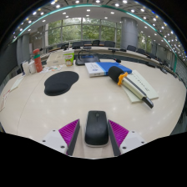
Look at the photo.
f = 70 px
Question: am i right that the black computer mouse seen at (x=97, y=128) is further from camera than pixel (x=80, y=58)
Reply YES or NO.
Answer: NO

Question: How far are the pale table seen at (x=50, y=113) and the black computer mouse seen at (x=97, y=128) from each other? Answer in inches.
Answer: About 6.6 inches

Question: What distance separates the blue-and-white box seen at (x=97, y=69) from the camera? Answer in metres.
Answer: About 0.416 metres

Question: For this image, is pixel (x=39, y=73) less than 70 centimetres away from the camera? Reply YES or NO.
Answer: YES

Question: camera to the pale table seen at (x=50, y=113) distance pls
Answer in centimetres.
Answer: About 21.4 centimetres

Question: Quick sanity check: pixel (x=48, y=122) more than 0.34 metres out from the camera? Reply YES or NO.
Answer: NO

